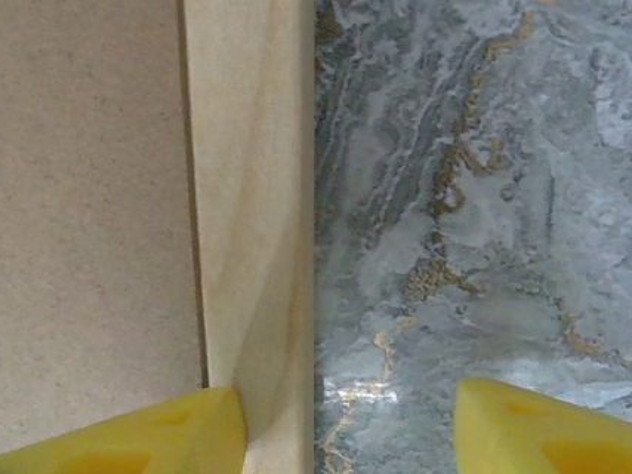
What is the fingertip distance to the backing board at 28,162 (millimeters)?
Answer: 64
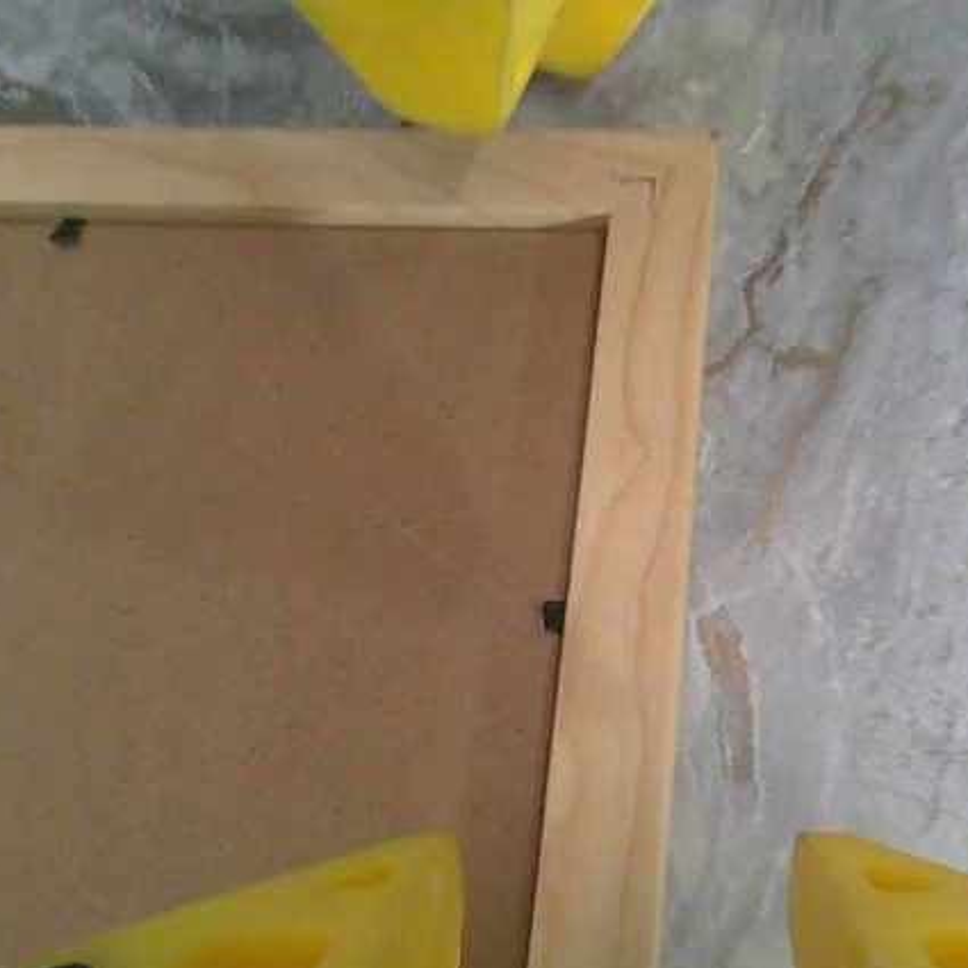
What is the fingertip distance to the wooden rail at 636,456 (millimeters)?
Answer: 57
